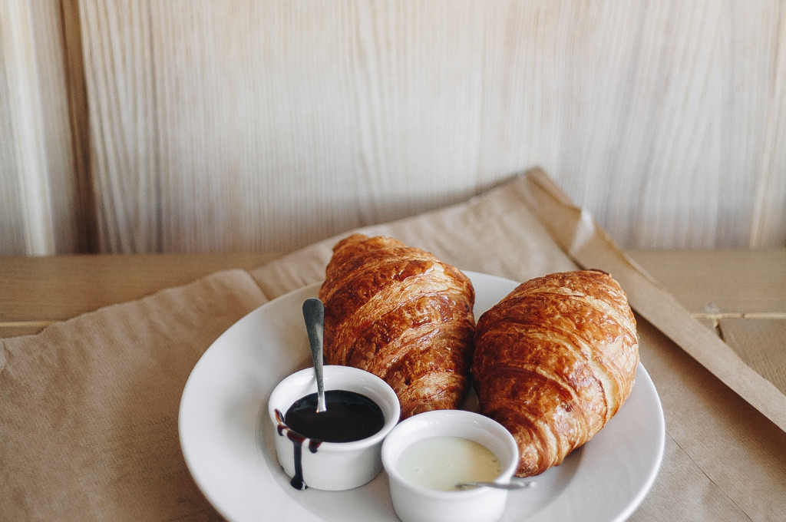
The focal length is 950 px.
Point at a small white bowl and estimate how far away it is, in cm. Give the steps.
Pixel: (333, 455)
Opposite edges: (331, 490), (335, 365)
Size in the image = √((335 − 331)² + (490 − 365)²) = 125 px
Physical size ≈ 6.3 cm
Distance from the camera = focal length × physical size ÷ size in the image = 950 × 6.3 ÷ 125 = 47.9 cm
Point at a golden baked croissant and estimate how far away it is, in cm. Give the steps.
Pixel: (555, 363)
Opposite edges: (516, 474), (589, 270)
Size in the image = √((589 − 516)² + (474 − 270)²) = 217 px
Physical size ≈ 11.3 cm
Distance from the camera = focal length × physical size ÷ size in the image = 950 × 11.3 ÷ 217 = 49.5 cm
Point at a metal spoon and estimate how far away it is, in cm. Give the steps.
Pixel: (316, 344)
Opposite edges: (312, 297), (321, 411)
Size in the image = √((321 − 312)² + (411 − 297)²) = 114 px
Physical size ≈ 6.3 cm
Distance from the camera = focal length × physical size ÷ size in the image = 950 × 6.3 ÷ 114 = 52.5 cm
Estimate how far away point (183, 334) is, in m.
0.621
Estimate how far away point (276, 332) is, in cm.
59.0
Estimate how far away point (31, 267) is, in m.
0.706
